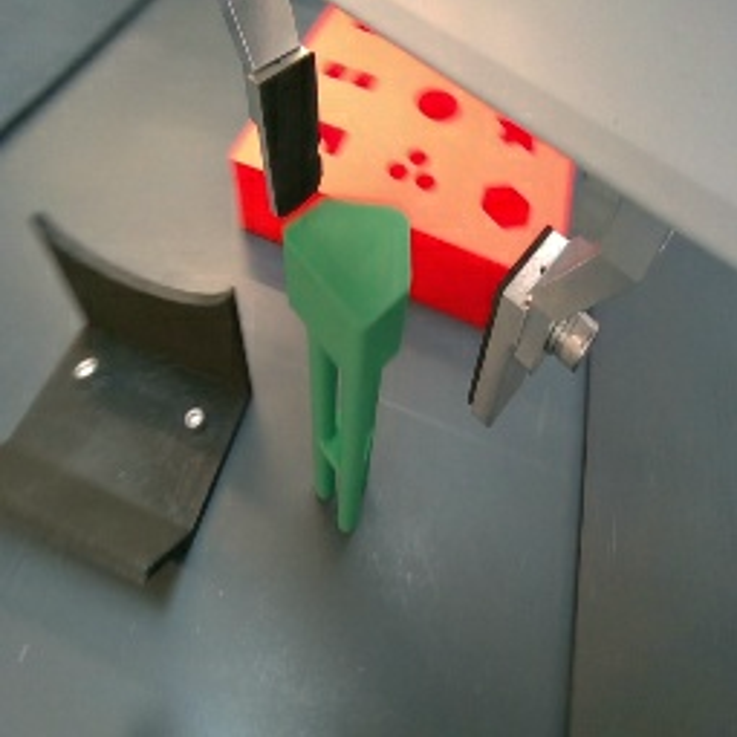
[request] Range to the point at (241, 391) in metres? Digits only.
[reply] 0.280
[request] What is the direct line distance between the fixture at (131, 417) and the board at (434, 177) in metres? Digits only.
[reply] 0.231
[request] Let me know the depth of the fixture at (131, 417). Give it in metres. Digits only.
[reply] 0.267
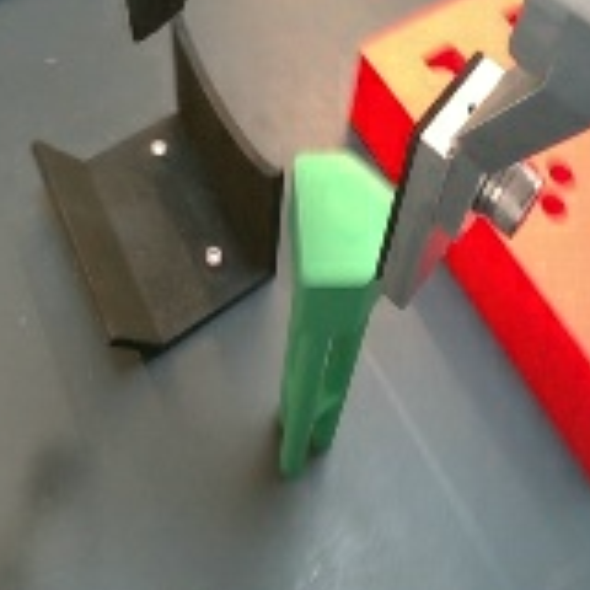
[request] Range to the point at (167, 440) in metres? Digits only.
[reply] 0.308
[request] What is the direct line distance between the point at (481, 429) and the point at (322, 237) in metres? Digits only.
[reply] 0.184
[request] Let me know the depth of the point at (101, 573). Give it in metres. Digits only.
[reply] 0.279
